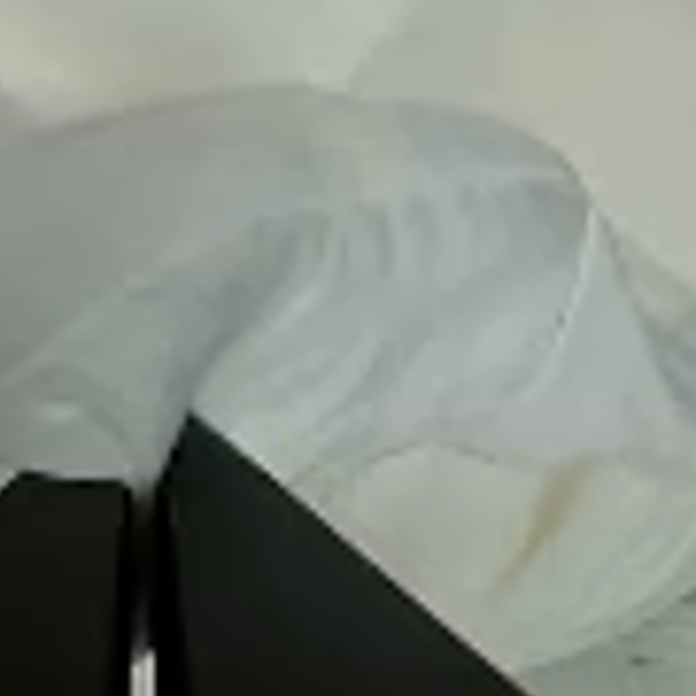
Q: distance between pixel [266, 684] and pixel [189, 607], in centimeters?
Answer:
2.0 centimeters.
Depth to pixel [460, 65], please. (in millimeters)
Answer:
328 millimeters.
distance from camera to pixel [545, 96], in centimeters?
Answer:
33.3 centimeters.
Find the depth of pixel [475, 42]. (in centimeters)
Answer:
32.8 centimeters.
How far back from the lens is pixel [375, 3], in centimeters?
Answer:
32.1 centimeters.
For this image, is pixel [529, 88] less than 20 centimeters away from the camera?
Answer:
No.
